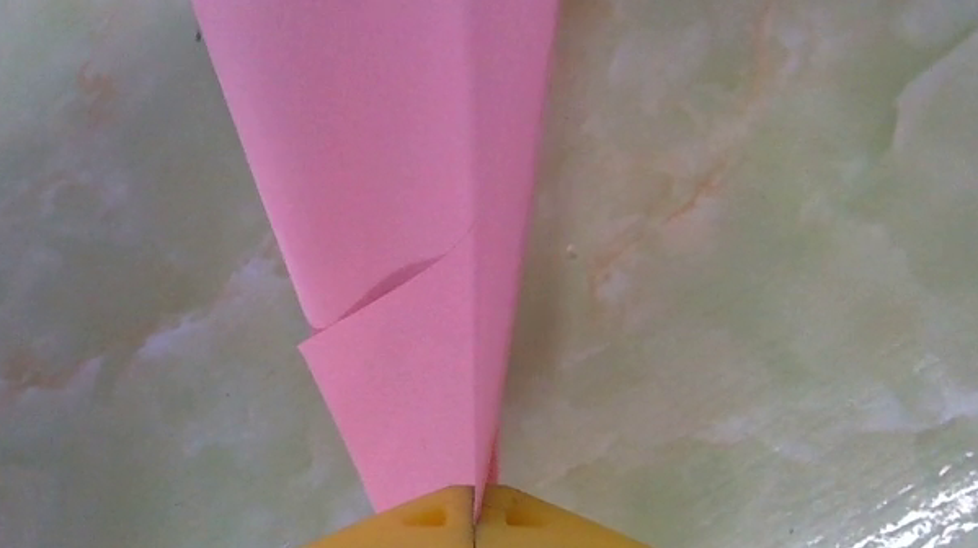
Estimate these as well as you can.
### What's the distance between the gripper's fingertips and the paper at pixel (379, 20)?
9.0 cm

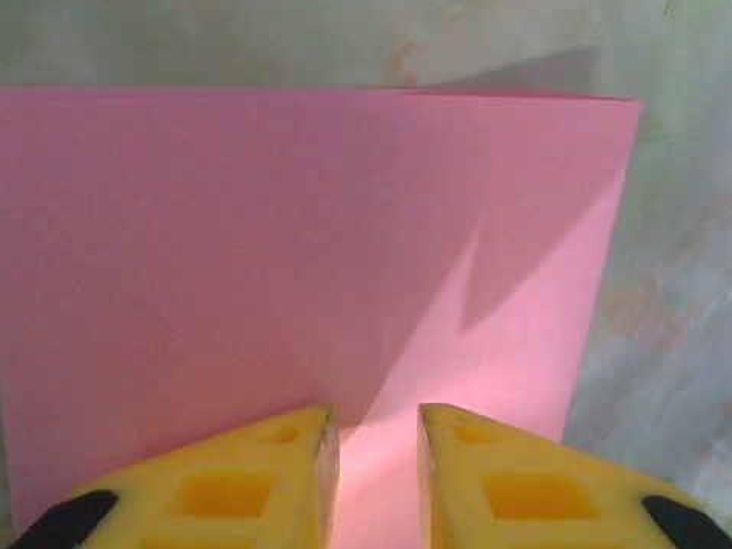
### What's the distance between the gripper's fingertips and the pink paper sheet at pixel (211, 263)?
3.9 cm

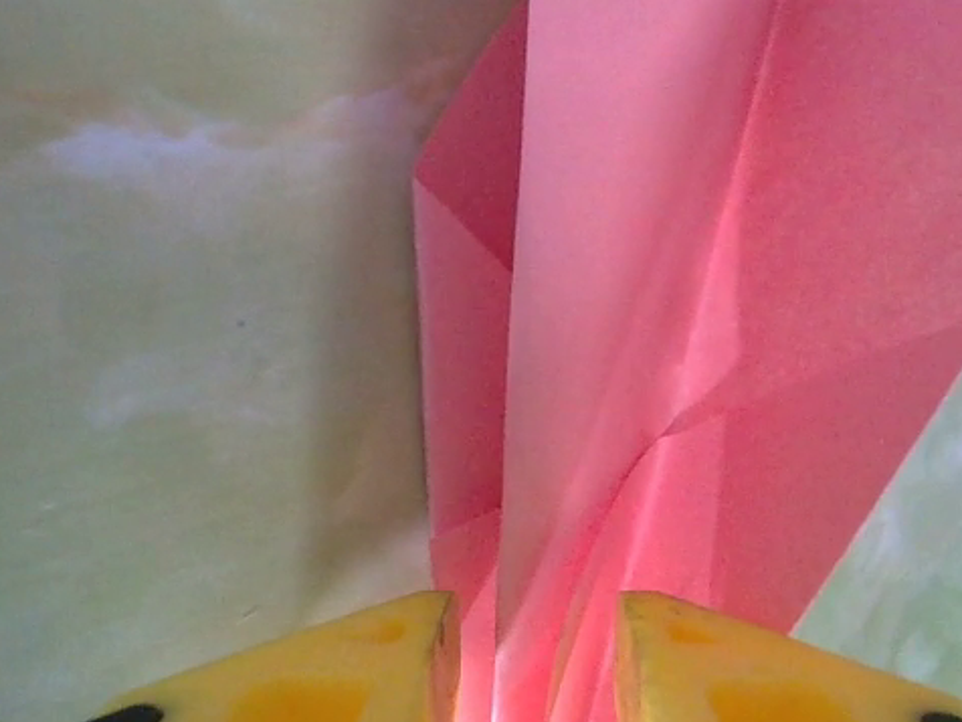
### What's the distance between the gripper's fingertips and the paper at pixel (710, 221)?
5.2 cm

